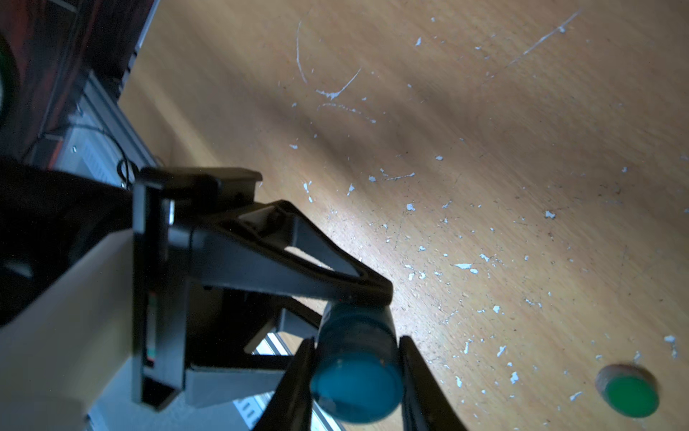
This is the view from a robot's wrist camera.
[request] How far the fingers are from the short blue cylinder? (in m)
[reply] 0.018 metres.
